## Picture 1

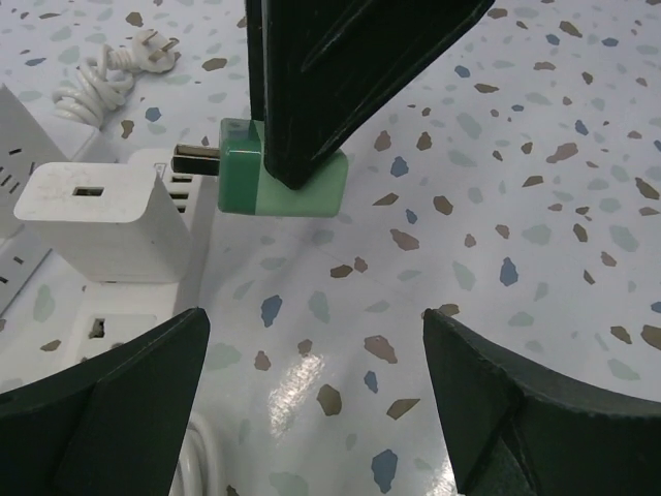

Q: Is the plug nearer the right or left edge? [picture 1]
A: Left.
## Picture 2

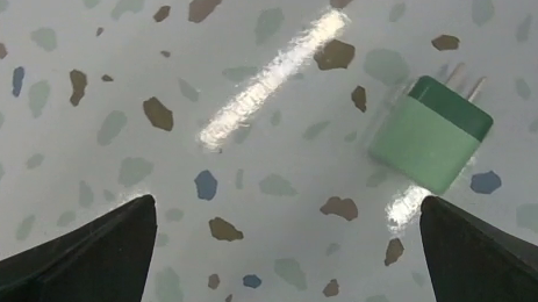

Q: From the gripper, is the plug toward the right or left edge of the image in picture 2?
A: Right.
